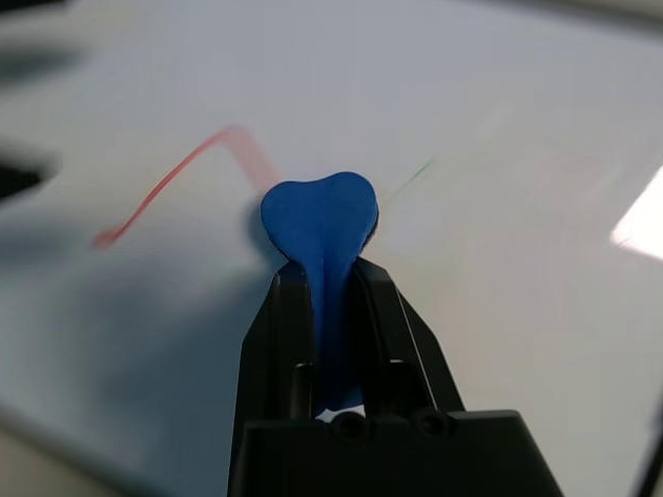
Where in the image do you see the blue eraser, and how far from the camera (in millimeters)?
(316, 218), 141 millimeters

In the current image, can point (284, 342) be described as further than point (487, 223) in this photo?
No

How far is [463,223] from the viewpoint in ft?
0.58

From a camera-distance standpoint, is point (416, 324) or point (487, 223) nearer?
point (416, 324)

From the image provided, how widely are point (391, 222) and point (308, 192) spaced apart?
48 millimetres

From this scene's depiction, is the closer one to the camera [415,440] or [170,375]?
[415,440]

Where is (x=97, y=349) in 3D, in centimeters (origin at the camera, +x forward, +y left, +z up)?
(17.7, 10.1, -4.4)

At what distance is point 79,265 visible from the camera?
188mm

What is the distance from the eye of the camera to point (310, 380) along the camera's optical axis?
3.28 inches

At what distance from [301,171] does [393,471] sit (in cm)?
14.6

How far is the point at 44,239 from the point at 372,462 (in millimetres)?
197

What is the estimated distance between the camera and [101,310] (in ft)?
0.60

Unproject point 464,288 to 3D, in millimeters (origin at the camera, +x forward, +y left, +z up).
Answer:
(169, -54, -16)

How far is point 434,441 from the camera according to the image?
0.215 ft

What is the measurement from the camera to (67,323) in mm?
181

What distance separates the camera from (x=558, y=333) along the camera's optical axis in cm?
16.1

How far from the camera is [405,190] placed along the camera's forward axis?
0.597 feet

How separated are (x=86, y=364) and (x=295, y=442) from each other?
15.0 cm
